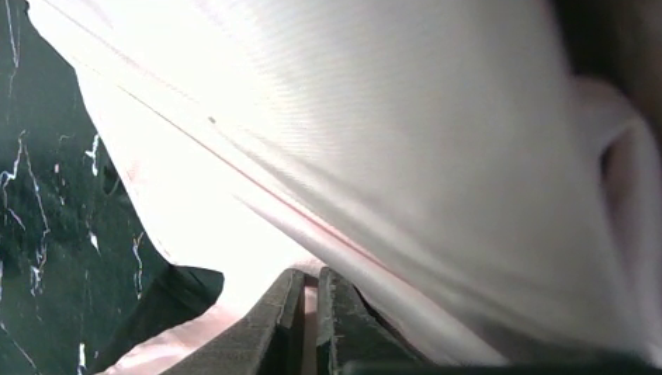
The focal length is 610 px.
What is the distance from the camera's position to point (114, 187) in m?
0.216

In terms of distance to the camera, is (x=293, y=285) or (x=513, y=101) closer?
(x=513, y=101)

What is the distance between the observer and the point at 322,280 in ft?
0.455

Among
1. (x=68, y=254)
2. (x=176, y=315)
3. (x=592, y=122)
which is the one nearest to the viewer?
(x=592, y=122)

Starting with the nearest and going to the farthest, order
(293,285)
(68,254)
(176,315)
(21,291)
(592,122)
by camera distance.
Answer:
1. (592,122)
2. (293,285)
3. (176,315)
4. (68,254)
5. (21,291)

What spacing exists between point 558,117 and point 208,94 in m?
0.086

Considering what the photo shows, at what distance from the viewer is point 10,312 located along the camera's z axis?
0.302 meters

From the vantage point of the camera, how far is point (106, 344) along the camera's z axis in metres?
0.240

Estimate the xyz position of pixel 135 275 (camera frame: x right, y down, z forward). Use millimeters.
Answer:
(-69, 32, 217)

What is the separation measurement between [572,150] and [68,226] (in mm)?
204

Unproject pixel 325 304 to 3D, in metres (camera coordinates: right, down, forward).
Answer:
(-0.001, 0.024, 0.123)

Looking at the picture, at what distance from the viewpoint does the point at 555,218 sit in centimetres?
10.8

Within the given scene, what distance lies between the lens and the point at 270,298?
121 millimetres

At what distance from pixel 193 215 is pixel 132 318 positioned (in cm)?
6.2

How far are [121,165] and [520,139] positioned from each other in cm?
14.0

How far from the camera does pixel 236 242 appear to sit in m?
0.174

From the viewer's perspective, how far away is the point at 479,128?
11.1 centimetres

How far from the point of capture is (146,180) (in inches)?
7.69

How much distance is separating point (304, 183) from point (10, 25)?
0.171m

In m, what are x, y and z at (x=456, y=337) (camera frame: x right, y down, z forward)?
(0.026, 0.031, 0.123)

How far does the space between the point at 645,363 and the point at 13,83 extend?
0.251 meters

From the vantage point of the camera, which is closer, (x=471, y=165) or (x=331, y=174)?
(x=471, y=165)
